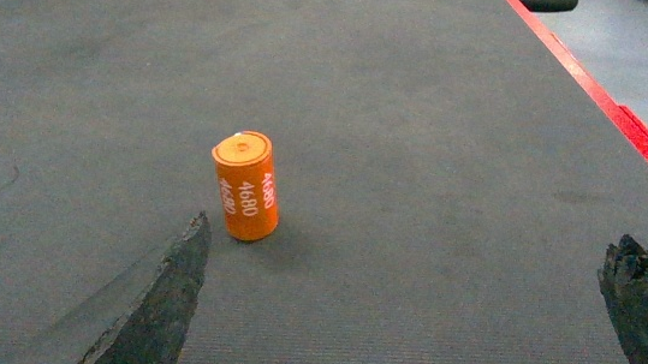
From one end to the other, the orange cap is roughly 3.5 inches.
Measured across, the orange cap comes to 1.7 inches.
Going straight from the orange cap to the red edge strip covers 18.5 inches.
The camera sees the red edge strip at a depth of 22.9 inches.
